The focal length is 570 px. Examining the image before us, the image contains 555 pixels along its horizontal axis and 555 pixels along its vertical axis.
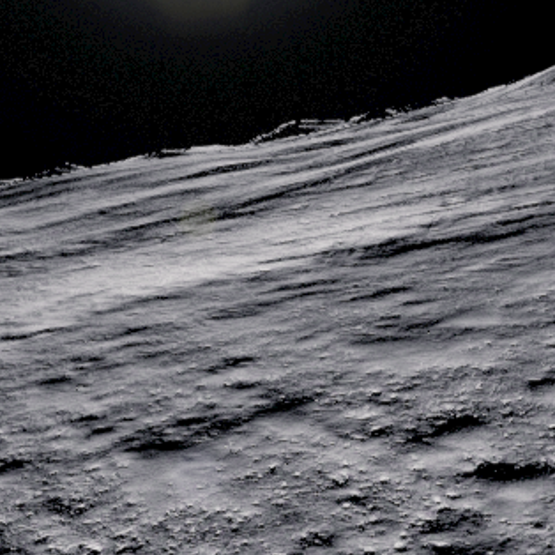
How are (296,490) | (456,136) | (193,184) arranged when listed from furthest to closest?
(193,184), (456,136), (296,490)

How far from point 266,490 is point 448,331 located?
15.8 ft

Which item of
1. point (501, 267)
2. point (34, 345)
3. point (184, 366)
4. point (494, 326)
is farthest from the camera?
point (34, 345)

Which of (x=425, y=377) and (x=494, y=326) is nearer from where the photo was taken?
(x=425, y=377)

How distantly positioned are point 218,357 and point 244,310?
3.00m

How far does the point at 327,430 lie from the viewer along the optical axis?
6854 mm

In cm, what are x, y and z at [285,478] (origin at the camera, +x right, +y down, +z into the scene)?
(6, 217, 595)

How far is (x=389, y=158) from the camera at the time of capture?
35952mm

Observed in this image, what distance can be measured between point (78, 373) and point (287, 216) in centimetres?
1693

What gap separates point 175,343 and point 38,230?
32.7 metres

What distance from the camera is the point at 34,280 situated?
2310 cm

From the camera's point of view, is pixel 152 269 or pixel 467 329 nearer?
pixel 467 329

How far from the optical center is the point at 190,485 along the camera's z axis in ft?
20.0

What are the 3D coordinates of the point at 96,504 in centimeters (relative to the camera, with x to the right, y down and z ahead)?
(-206, 258, 598)

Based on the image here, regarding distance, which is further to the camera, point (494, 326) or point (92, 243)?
point (92, 243)

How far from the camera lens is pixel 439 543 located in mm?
4703

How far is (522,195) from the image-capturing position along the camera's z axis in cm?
1889

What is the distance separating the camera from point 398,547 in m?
4.72

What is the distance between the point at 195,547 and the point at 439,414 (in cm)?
329

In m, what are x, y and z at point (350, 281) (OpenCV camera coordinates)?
(1.62, 0.17, 13.72)

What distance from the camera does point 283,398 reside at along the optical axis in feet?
26.1

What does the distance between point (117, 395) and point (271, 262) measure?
9.41 metres

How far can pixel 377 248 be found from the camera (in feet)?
54.8
